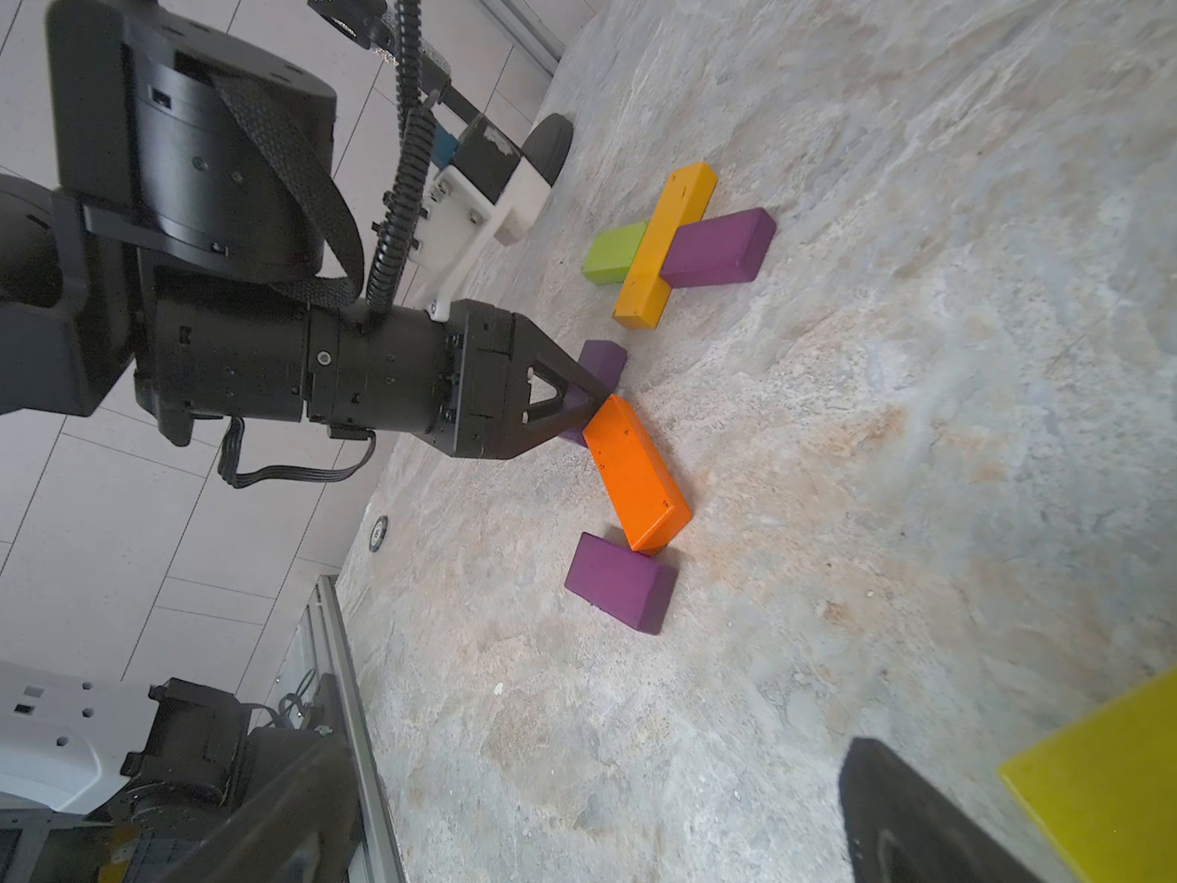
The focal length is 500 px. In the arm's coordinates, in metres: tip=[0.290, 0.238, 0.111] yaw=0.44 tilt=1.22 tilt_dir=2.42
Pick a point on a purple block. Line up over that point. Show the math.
Purple block: pixel (720, 249)
Spot straight below the gripper: (842, 784)
Gap right in the image ≈ 0.005 m, ignoring height (the point only appears left of the landing spot because of the viewpoint)
Gap up in the image ≈ 0.218 m
Image right, in the arm's axes = (cos(yaw), sin(yaw)) = (cos(0.44), sin(0.44)) = (0.905, 0.426)
Image up, in the arm's axes = (-sin(yaw), cos(yaw)) = (-0.426, 0.905)
Move = gap right × image right + gap up × image up = 0.005 × (0.905, 0.426) + 0.218 × (-0.426, 0.905) = (-0.088, 0.199) m
Goal = tip + move = (0.290, 0.238) + (-0.088, 0.199) = (0.202, 0.437) m
Distance to move = √((-0.088)² + 0.199²) = 0.218 m
Lined up already (within 0.02 m)? 0.218 ≥ 0.02, so no
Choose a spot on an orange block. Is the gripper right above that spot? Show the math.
Orange block: pixel (646, 497)
Spot straight below the gripper: (842, 784)
Gap right in the image ≈ -0.058 m
Gap up in the image ≈ 0.110 m
Image right, in the arm's axes = (cos(yaw), sin(yaw)) = (cos(0.44), sin(0.44)) = (0.905, 0.426)
Image up, in the arm's axes = (-sin(yaw), cos(yaw)) = (-0.426, 0.905)
Move = gap right × image right + gap up × image up = -0.058 × (0.905, 0.426) + 0.110 × (-0.426, 0.905) = (-0.099, 0.075) m
Goal = tip + move = (0.290, 0.238) + (-0.099, 0.075) = (0.191, 0.313) m
Distance to move = √((-0.099)² + 0.075²) = 0.124 m
Lined up (within 0.02 m)? 0.124 ≥ 0.02, so no
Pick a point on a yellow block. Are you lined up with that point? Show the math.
Yellow block: pixel (690, 184)
Spot straight below the gripper: (842, 784)
Gap right in the image ≈ -0.004 m
Gap up in the image ≈ 0.284 m
Image right, in the arm's axes = (cos(yaw), sin(yaw)) = (cos(0.44), sin(0.44)) = (0.905, 0.426)
Image up, in the arm's axes = (-sin(yaw), cos(yaw)) = (-0.426, 0.905)
Move = gap right × image right + gap up × image up = -0.004 × (0.905, 0.426) + 0.284 × (-0.426, 0.905) = (-0.125, 0.255) m
Goal = tip + move = (0.290, 0.238) + (-0.125, 0.255) = (0.165, 0.493) m
Distance to move = √((-0.125)² + 0.255²) = 0.284 m
Lined up (within 0.02 m)? 0.284 ≥ 0.02, so no
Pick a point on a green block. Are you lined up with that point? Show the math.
Green block: pixel (616, 243)
Spot straight below the gripper: (842, 784)
Gap right in the image ≈ -0.067 m
Gap up in the image ≈ 0.298 m
Image right, in the arm's axes = (cos(yaw), sin(yaw)) = (cos(0.44), sin(0.44)) = (0.905, 0.426)
Image up, in the arm's axes = (-sin(yaw), cos(yaw)) = (-0.426, 0.905)
Move = gap right × image right + gap up × image up = -0.067 × (0.905, 0.426) + 0.298 × (-0.426, 0.905) = (-0.188, 0.241) m
Goal = tip + move = (0.290, 0.238) + (-0.188, 0.241) = (0.102, 0.479) m
Distance to move = √((-0.188)² + 0.241²) = 0.306 m
Lined up (within 0.02 m)? 0.306 ≥ 0.02, so no
